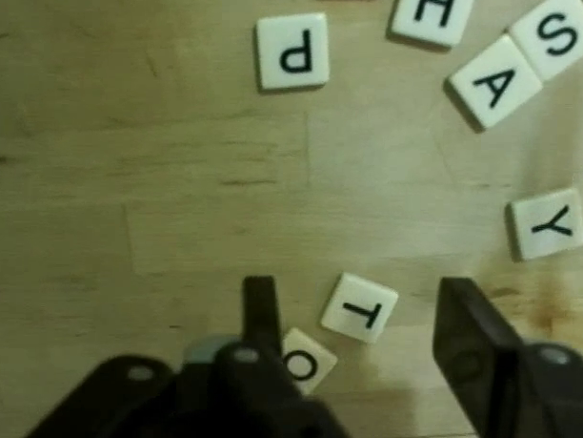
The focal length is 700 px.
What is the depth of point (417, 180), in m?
0.206
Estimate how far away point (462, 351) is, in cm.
15.1
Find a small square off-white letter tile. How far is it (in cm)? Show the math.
Pixel: (363, 300)
Opposite edges: (332, 296), (386, 321)
Span in pixels = sqrt((386 - 332)^2 + (321 - 296)^2) = 60 px
True span ≈ 1.9 cm
Distance from the camera = focal length * true span / span in pixels = 700 * 1.9 / 60 = 22.2 cm
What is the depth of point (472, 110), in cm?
19.5
